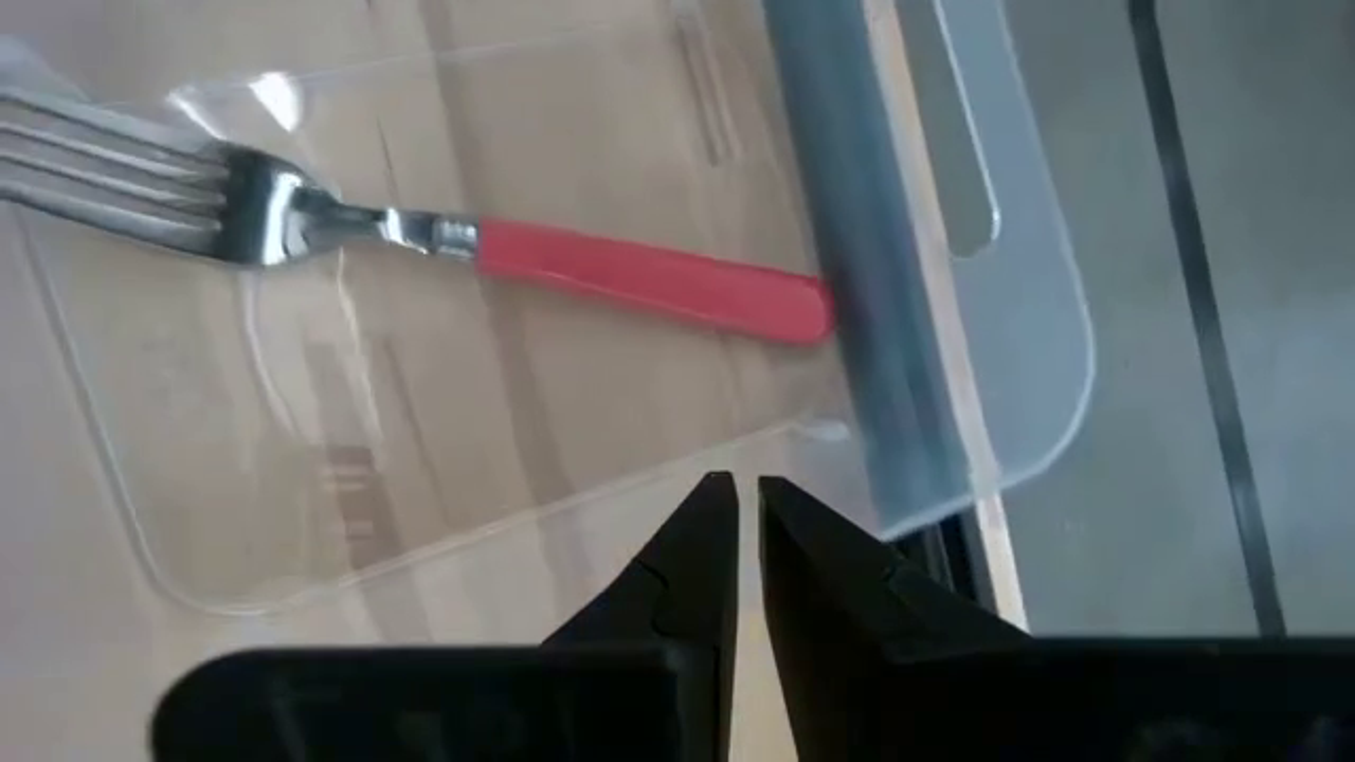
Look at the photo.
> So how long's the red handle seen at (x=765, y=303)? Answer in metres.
I'd say 0.097 metres.
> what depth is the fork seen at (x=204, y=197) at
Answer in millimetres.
It's roughly 158 millimetres from the lens.
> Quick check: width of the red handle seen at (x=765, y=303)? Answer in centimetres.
1.7 centimetres wide.
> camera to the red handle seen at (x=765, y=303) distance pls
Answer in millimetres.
I'd say 189 millimetres.
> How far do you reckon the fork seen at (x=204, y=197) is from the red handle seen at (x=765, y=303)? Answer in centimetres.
I'd say 13.8 centimetres.
